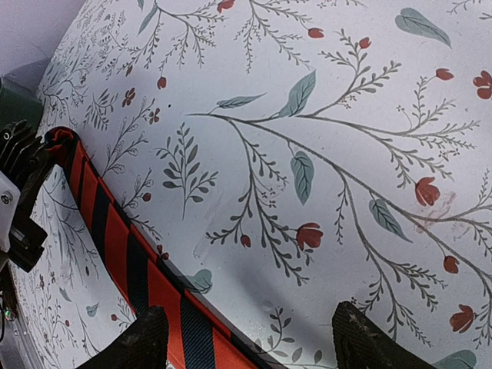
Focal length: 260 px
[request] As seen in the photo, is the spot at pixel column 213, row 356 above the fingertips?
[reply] No.
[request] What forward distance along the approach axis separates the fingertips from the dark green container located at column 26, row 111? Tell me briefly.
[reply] 25.1 cm forward.
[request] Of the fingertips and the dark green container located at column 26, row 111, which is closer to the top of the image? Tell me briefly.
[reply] The dark green container located at column 26, row 111 is nearer the top of the image than the fingertips.
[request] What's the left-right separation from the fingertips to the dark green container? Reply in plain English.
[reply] 33.8 cm left to line up with the dark green container.
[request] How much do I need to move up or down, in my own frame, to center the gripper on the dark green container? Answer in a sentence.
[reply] I'd say 6.2 cm up.
